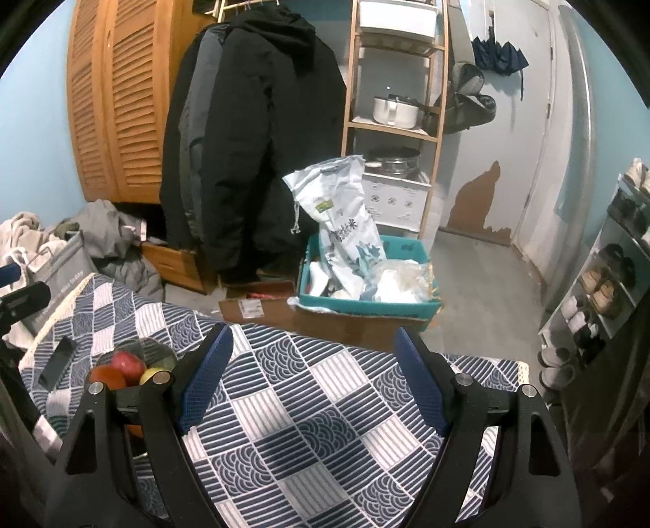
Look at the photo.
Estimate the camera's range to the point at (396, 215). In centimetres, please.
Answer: Its depth is about 75.2 cm.
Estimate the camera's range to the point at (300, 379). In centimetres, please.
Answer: Its depth is about 39.1 cm.
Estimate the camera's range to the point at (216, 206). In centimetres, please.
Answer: Its depth is about 57.6 cm.
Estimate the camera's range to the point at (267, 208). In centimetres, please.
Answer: Its depth is about 68.3 cm.
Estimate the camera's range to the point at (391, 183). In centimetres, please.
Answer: Its depth is about 69.5 cm.
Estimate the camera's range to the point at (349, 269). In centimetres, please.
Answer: Its depth is about 63.6 cm.
